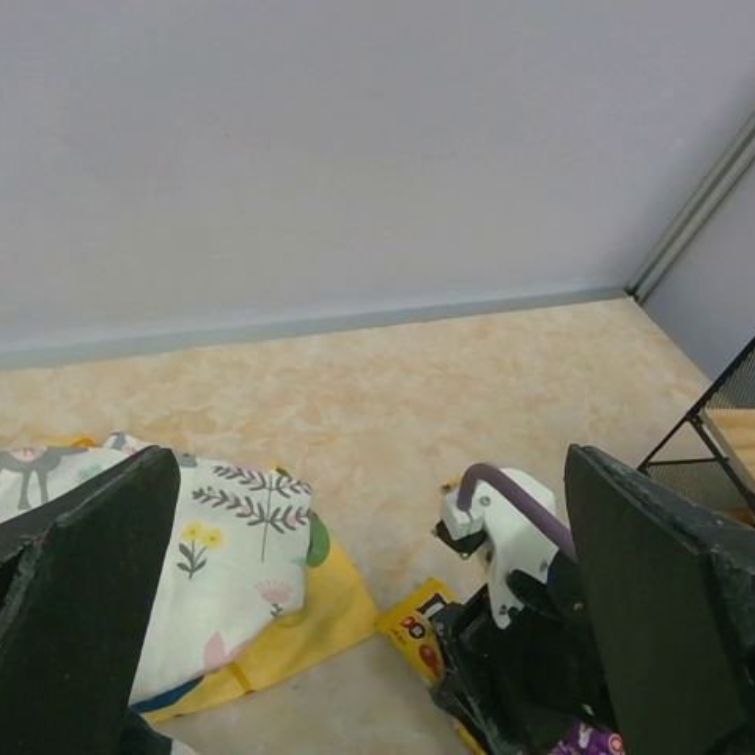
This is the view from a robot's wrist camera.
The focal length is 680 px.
| lateral correction for the patterned cloth @ <235, 559> | left |
| gripper approach distance the patterned cloth @ <235, 559> (centimetres) | 12 |
